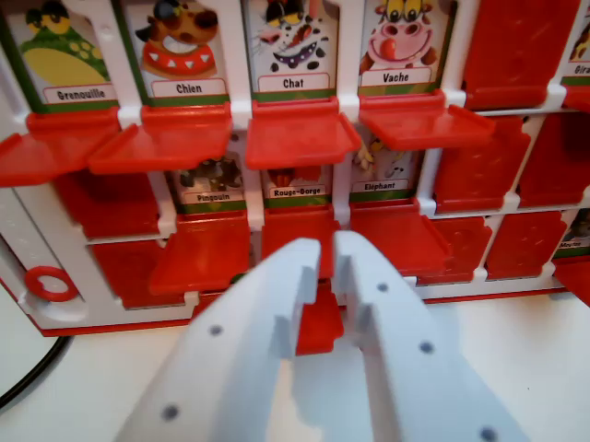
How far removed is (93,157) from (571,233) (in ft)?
0.59

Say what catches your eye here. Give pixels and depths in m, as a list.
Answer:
- red-and-white plastic flap board (28, 221): 0.110 m

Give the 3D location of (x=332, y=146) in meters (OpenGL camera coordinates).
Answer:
(0.008, 0.015, -0.072)

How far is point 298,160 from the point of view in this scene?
0.225 feet

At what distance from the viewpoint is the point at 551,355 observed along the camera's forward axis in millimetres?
154

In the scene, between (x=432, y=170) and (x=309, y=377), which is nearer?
(x=432, y=170)

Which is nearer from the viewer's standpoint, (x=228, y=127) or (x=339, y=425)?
(x=228, y=127)

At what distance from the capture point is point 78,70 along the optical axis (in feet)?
0.29

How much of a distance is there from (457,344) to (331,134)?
132mm

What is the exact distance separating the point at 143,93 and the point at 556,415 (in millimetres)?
220

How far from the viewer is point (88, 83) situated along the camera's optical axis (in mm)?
92

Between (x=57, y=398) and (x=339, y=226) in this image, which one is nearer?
(x=339, y=226)

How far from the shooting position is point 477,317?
157 millimetres

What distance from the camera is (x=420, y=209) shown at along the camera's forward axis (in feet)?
0.38

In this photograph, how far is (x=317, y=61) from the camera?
92 millimetres

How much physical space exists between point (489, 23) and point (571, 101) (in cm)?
3.7

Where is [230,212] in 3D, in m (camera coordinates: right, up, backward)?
(-0.025, 0.000, -0.118)

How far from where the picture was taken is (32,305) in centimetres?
13.1
